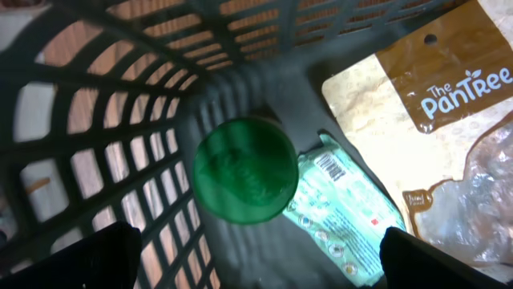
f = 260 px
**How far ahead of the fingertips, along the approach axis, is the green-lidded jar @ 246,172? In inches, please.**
2.6

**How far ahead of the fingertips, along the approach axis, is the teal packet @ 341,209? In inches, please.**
4.4

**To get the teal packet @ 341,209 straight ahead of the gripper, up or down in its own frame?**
down

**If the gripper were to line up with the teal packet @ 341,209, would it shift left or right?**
right

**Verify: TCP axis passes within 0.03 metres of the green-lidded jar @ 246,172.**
Yes

